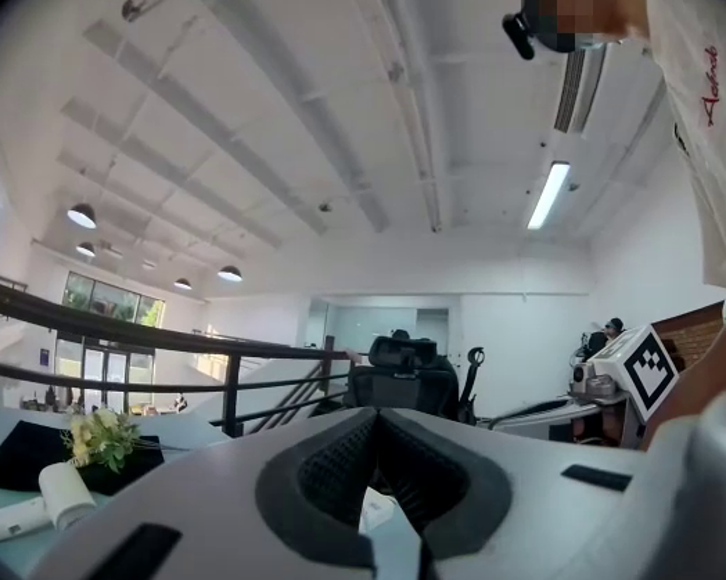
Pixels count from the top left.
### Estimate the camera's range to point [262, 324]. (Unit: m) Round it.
5.09

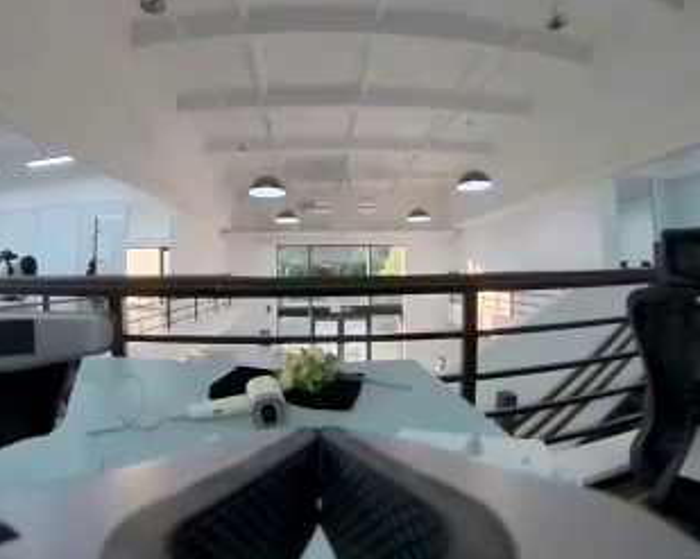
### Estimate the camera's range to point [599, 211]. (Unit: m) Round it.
4.00

